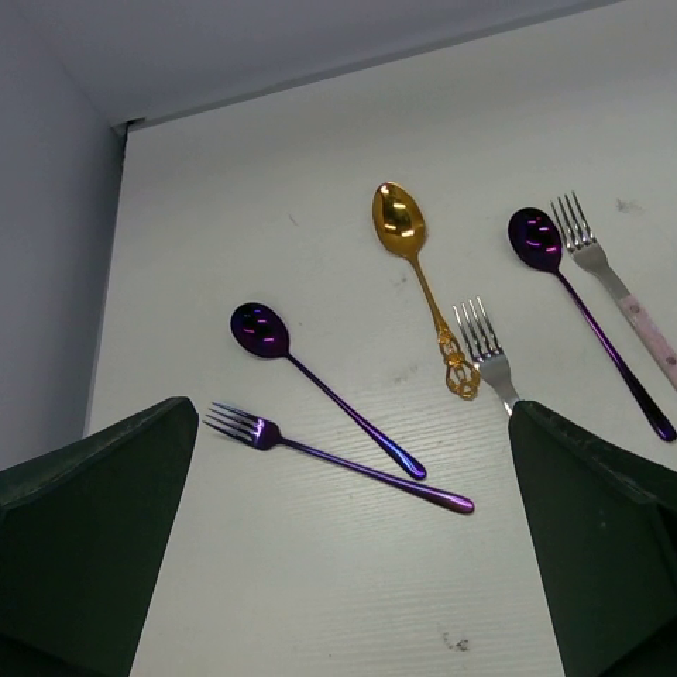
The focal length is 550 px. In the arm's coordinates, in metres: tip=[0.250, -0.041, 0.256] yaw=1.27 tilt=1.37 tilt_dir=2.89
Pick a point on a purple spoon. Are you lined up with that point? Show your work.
Purple spoon: pixel (257, 327)
Where the gripper would land if lowered vertically: (444, 544)
Offset right in the picture: about -0.142 m
Offset up in the picture: about 0.168 m
Picture right, in the arm's axes = (cos(yaw), sin(yaw)) = (cos(1.27), sin(1.27)) = (0.296, 0.955)
Picture up, in the arm's axes = (-sin(yaw), cos(yaw)) = (-0.955, 0.296)
Move = offset right * picture right + offset up * picture up = -0.142 * (0.296, 0.955) + 0.168 * (-0.955, 0.296) = (-0.202, -0.086) m
Target = tip + move = (0.250, -0.041) + (-0.202, -0.086) = (0.048, -0.127) m
Distance to move = sqrt((-0.202)^2 + (-0.086)^2) = 0.220 m
Lined up (within 0.02 m)? 0.220 >= 0.02, so no
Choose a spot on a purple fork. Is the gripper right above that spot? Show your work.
Purple fork: pixel (254, 430)
Where the gripper would land if lowered vertically: (444, 544)
Offset right in the picture: about -0.143 m
Offset up in the picture: about 0.087 m
Picture right, in the arm's axes = (cos(yaw), sin(yaw)) = (cos(1.27), sin(1.27)) = (0.296, 0.955)
Picture up, in the arm's axes = (-sin(yaw), cos(yaw)) = (-0.955, 0.296)
Move = offset right * picture right + offset up * picture up = -0.143 * (0.296, 0.955) + 0.087 * (-0.955, 0.296) = (-0.125, -0.111) m
Target = tip + move = (0.250, -0.041) + (-0.125, -0.111) = (0.125, -0.152) m
Distance to move = sqrt((-0.125)^2 + (-0.111)^2) = 0.167 m
Lined up (within 0.02 m)? 0.167 >= 0.02, so no
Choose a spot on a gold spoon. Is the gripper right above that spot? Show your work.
Gold spoon: pixel (398, 217)
Where the gripper would land if lowered vertically: (444, 544)
Offset right in the picture: about -0.022 m
Offset up in the picture: about 0.258 m
Picture right, in the arm's axes = (cos(yaw), sin(yaw)) = (cos(1.27), sin(1.27)) = (0.296, 0.955)
Picture up, in the arm's axes = (-sin(yaw), cos(yaw)) = (-0.955, 0.296)
Move = offset right * picture right + offset up * picture up = -0.022 * (0.296, 0.955) + 0.258 * (-0.955, 0.296) = (-0.253, 0.055) m
Target = tip + move = (0.250, -0.041) + (-0.253, 0.055) = (-0.003, 0.014) m
Distance to move = sqrt((-0.253)^2 + 0.055^2) = 0.259 m
Lined up (within 0.02 m)? 0.259 >= 0.02, so no
